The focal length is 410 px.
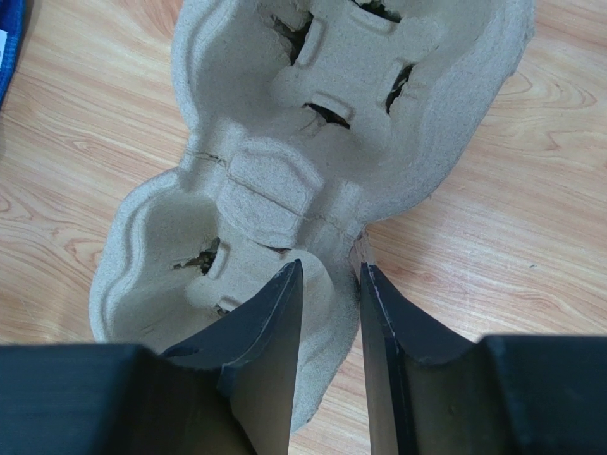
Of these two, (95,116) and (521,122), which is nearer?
(521,122)

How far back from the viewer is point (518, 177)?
0.209 m

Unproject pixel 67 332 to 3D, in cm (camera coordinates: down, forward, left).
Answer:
(7.6, 30.4, 16.9)

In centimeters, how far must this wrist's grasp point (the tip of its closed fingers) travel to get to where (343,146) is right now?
5.1

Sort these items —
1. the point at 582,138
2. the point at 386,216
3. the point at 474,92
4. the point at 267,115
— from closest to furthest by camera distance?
1. the point at 474,92
2. the point at 386,216
3. the point at 267,115
4. the point at 582,138

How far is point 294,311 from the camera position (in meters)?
0.120

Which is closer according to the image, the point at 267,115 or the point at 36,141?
the point at 267,115

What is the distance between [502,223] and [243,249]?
0.139 meters

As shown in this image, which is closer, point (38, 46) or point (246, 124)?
point (246, 124)

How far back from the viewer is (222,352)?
2.84 inches

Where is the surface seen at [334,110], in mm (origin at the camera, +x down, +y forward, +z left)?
(-50, 174, -14)

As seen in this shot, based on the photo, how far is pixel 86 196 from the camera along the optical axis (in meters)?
0.277

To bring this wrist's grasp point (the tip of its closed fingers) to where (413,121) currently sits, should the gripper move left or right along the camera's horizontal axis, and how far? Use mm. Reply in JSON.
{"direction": "right", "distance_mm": 29}

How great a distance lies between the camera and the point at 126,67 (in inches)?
9.96

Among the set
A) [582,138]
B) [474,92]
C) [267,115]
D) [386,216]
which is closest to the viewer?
[474,92]

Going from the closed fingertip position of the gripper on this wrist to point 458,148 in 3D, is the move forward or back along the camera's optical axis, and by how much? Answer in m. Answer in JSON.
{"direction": "back", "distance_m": 0.021}

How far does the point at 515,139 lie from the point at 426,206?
0.058m

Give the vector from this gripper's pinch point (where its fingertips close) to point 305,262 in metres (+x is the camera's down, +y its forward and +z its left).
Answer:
(-0.003, 0.008, 0.009)

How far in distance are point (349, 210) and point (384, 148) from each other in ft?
0.123

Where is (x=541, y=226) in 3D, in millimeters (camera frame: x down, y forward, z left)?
(0, 211, -128)

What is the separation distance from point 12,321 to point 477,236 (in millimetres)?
332

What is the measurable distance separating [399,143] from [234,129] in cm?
6.3

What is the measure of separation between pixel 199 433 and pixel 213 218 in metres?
0.143

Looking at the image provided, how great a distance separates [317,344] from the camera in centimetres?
15.9

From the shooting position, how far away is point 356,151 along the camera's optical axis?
0.544ft

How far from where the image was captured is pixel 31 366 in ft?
0.114

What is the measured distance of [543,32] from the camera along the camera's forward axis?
19.3 centimetres
